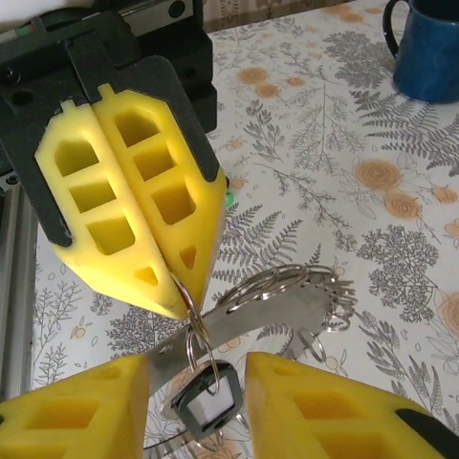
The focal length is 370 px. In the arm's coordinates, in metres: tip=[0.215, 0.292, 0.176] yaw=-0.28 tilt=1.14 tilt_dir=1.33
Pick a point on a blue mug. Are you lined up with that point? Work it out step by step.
Blue mug: pixel (445, 52)
Going straight down, the gripper lands: below the image
Error right in the image ≈ 0.238 m
Error up in the image ≈ 0.320 m
Image right, in the arm's axes = (cos(yaw), sin(yaw)) = (cos(-0.28), sin(-0.28)) = (0.961, -0.276)
Image up, in the arm's axes = (-sin(yaw), cos(yaw)) = (0.276, 0.961)
Move = error right · image right + error up · image up = 0.238 · (0.961, -0.276) + 0.320 · (0.276, 0.961) = (0.317, 0.242) m
Target = tip + move = (0.215, 0.292) + (0.317, 0.242) = (0.532, 0.534) m
Distance to move = √(0.317² + 0.242²) = 0.399 m
Lined up (within 0.02 m)? 0.399 ≥ 0.02, so no
